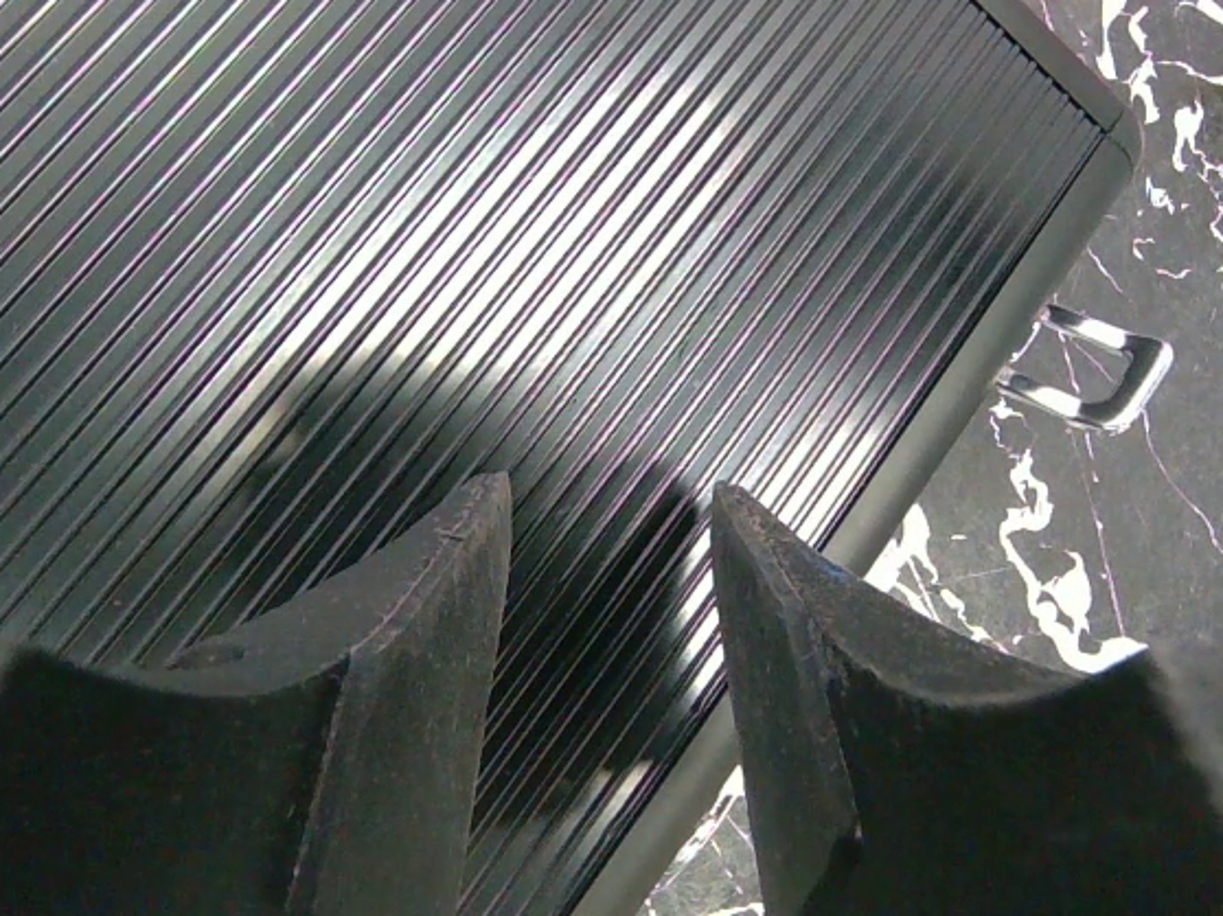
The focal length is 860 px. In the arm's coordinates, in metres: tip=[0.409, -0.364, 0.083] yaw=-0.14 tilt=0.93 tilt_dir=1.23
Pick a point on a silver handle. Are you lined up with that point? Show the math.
Silver handle: pixel (1151, 356)
Where the gripper would land if it went straight down: (598, 498)
Gap right in the picture ≈ 0.122 m
Gap up in the picture ≈ 0.028 m
Picture right, in the arm's axes = (cos(yaw), sin(yaw)) = (cos(-0.14), sin(-0.14)) = (0.990, -0.140)
Picture up, in the arm's axes = (-sin(yaw), cos(yaw)) = (0.140, 0.990)
Move = gap right × picture right + gap up × picture up = 0.122 × (0.990, -0.140) + 0.028 × (0.140, 0.990) = (0.125, 0.011) m
Goal = tip + move = (0.409, -0.364) + (0.125, 0.011) = (0.534, -0.353) m
Length of the move = √(0.125² + 0.011²) = 0.125 m
Lined up (within 0.02 m)? 0.125 ≥ 0.02, so no
